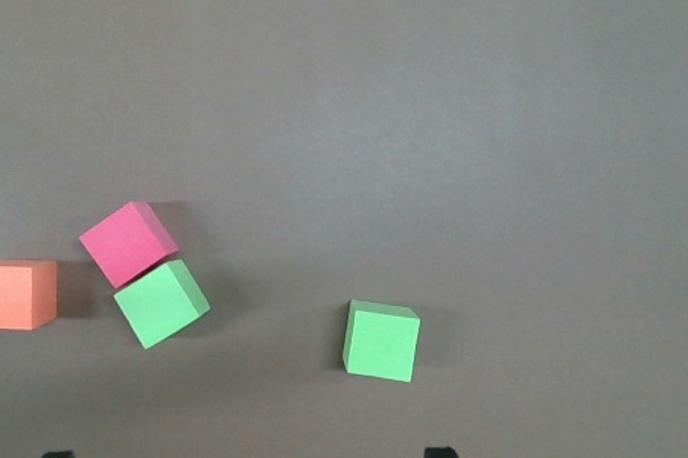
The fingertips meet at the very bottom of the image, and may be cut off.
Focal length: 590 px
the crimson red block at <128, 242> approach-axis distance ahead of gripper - 15.0 in.
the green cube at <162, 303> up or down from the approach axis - Down.
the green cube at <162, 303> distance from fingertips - 15.3 in.
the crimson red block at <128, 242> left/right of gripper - Left.
